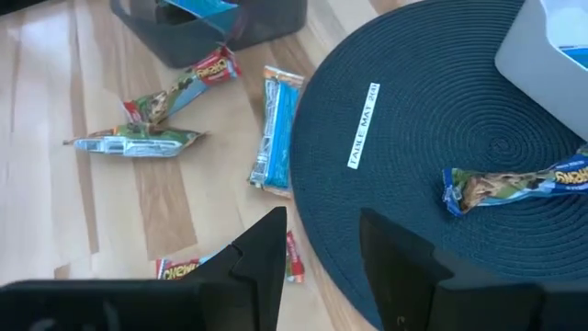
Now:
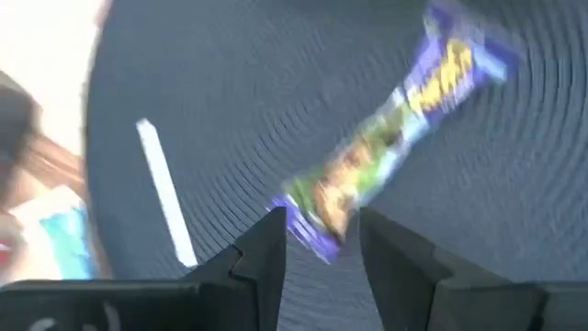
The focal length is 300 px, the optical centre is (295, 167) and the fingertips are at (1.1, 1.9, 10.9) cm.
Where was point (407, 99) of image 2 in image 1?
[554, 173]
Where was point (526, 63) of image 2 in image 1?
out of view
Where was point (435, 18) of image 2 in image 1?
out of view
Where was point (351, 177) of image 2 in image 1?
[498, 187]
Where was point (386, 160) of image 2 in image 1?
[521, 192]
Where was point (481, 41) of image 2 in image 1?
out of view
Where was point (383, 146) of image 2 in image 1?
[524, 185]
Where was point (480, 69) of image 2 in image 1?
out of view
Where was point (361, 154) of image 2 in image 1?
[512, 181]
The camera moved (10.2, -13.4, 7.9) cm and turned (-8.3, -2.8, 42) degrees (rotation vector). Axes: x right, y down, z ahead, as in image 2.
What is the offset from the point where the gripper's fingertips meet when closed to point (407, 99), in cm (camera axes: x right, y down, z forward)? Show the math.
Same point in image 1: (554, 173)
Lens distortion: small
Without the rotation = (554, 173) rotated by (8.3, 2.8, -42) degrees = (509, -66)
Shift in y = -66 - 99 = -165 px
Pixels from centre = -66 - 167 = -233 px
Depth = (focal length * move down - pixels from centre * move ahead) / shift = (300 * (-13.4) - (-233) * 7.9) / (-165) = (-4020 - (-1840.7)) / (-165) = -2179.3 / (-165) = 13.2 cm
Right of the camera = (x - centre x) * depth / focal length = (407 - 295) * 13.2 / 300 = 4.9 cm
Down from the camera = (y - centre y) * depth / focal length = (99 - 167) * 13.2 / 300 = -3.0 cm
Offset = (right, down, depth) - fingertips = (4.9, -3.0, 13.2) - (1.1, 1.9, 10.9) = (3.8, -4.9, 2.3) cm
If I closed now, would that point be between the fingertips? no
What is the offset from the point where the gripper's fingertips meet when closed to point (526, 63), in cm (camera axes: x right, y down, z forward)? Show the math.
Same point in image 1: out of view, so can't triangulate
Estimated depth: about 13.8 cm
Right of the camera: about 10.8 cm
Down from the camera: about -4.8 cm
Offset = (right, down, depth) - fingertips = (10.8, -4.8, 13.8) - (1.1, 1.9, 10.9) = (9.7, -6.7, 2.9) cm
If I closed now, would that point be between the fingertips? no
